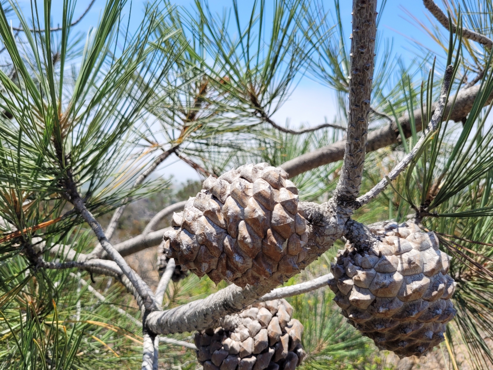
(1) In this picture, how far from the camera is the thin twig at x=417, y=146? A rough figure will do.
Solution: 47 centimeters
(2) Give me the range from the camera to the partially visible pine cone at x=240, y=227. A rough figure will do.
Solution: 41 centimeters
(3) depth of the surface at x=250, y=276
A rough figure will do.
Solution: 41 centimeters
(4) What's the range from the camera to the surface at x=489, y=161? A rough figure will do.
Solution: 52 centimeters
